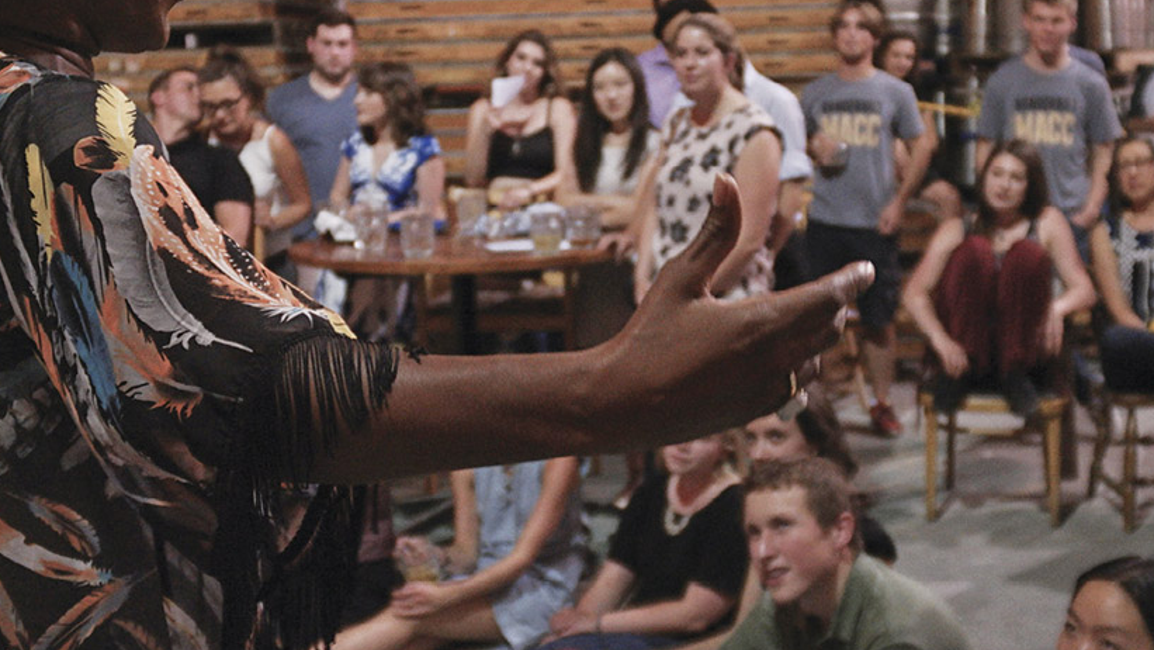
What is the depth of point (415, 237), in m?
4.840
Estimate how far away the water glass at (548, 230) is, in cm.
491.0
